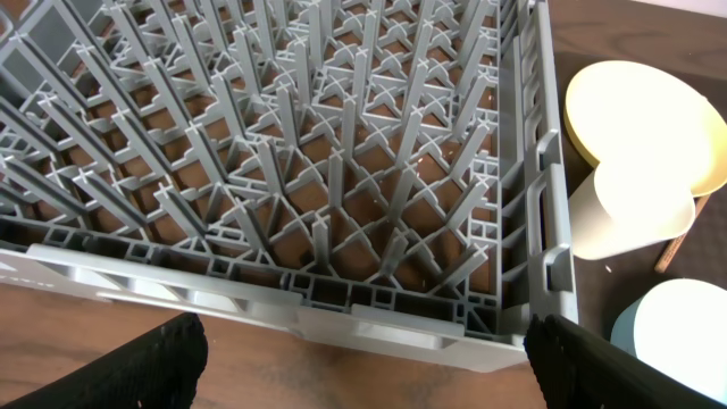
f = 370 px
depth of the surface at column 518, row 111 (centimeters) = 34.4
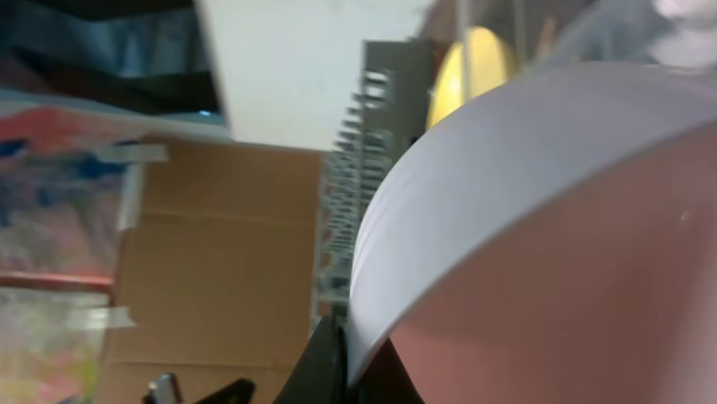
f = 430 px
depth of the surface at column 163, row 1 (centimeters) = 88.0
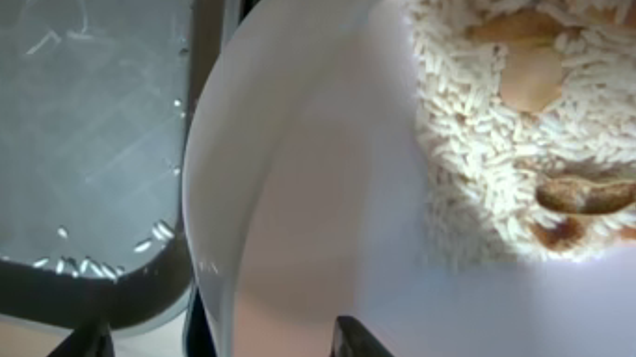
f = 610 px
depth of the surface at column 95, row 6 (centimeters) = 15.5
